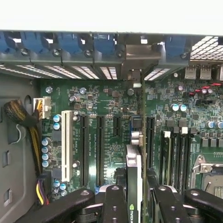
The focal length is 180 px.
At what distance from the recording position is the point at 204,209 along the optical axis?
0.289 feet

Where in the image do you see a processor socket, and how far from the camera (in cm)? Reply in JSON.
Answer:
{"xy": [220, 179], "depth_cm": 22.5}

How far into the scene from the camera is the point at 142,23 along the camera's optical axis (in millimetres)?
75

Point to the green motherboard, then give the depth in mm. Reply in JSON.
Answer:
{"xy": [106, 116], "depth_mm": 230}

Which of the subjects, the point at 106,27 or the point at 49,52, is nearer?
the point at 106,27

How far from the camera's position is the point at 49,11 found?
76mm

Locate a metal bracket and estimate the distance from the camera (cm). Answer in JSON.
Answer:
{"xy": [134, 65], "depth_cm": 12.9}

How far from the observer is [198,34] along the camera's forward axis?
75 mm

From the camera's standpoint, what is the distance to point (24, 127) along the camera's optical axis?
195 millimetres

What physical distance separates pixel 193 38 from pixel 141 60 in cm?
3.8

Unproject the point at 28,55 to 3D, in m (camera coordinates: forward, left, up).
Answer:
(0.121, 0.053, 0.036)

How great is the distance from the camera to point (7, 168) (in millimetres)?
182

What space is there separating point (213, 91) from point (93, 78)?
148mm

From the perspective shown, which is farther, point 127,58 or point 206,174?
point 206,174

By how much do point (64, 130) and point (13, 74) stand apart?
0.264 feet

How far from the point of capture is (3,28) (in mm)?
79

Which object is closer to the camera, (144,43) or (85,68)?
(144,43)

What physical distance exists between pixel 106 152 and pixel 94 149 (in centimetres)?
1.6

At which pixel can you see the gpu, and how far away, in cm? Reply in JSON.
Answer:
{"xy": [133, 179], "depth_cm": 12.9}

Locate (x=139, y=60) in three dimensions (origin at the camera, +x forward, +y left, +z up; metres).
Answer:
(0.120, -0.019, 0.034)

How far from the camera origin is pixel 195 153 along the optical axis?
0.227 meters
